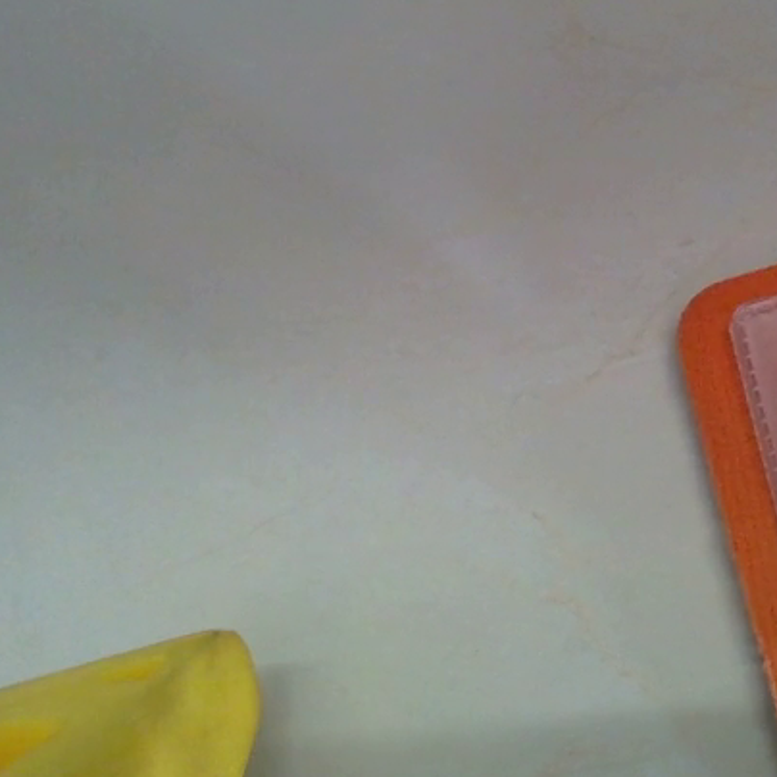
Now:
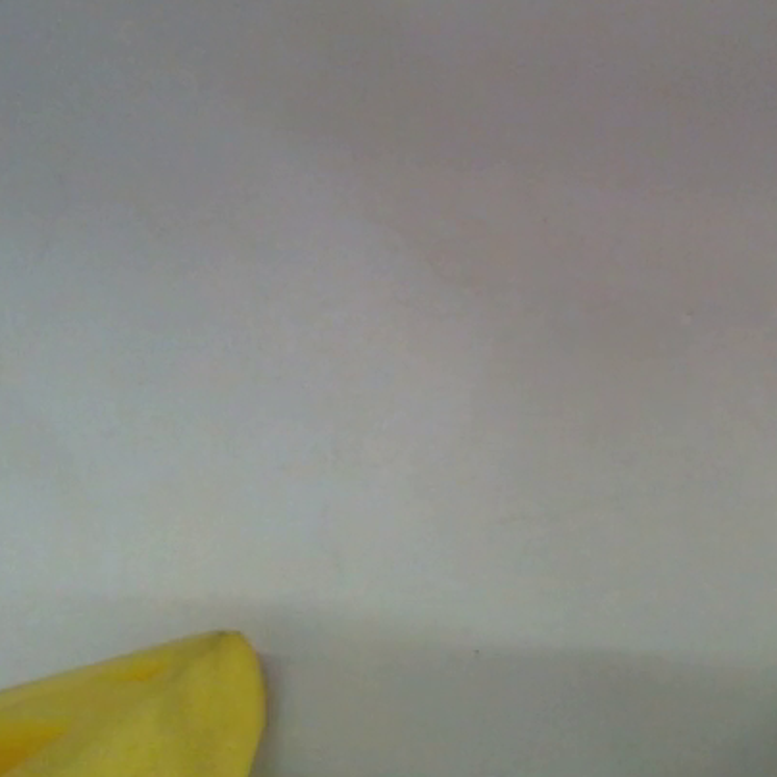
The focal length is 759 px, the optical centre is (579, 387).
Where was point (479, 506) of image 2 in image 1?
[148, 556]
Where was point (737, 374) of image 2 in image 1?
[350, 372]
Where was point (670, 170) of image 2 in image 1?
[248, 204]
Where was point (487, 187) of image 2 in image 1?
[92, 265]
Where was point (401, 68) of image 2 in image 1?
out of view
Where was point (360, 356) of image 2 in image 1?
[15, 447]
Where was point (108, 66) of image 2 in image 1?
out of view
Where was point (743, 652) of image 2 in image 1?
[419, 635]
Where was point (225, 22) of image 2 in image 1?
out of view
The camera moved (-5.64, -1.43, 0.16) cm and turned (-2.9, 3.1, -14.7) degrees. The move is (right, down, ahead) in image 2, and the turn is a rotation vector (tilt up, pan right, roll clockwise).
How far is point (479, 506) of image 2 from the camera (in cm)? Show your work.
Match in image 1: (148, 556)
Lens distortion: small
Corrected for the turn = (148, 556) rotated by (2.9, -3.1, 14.7) degrees = (70, 399)
Shift in x = 70 − 479 = -409 px
Pixels from centre = 70 − 579 = -509 px
Depth = (focal length × move right − pixels from centre × move ahead) / shift = (759 × (-5.64) − (-509) × 0.16) / (-409) = (-4280.76 − (-81.44)) / (-409) = -4199.32 / (-409) = 10.3 cm
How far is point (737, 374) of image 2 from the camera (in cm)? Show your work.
Match in image 1: (350, 372)
Lens distortion: small
Corrected for the turn = (350, 372) rotated by (2.9, -3.1, 14.7) degrees = (320, 269)
Shift in x = 320 − 737 = -417 px
Pixels from centre = 320 − 579 = -259 px
Depth = (focal length × move right − pixels from centre × move ahead) / shift = (759 × (-5.64) − (-259) × 0.16) / (-417) = (-4280.76 − (-41.44)) / (-417) = -4239.32 / (-417) = 10.2 cm
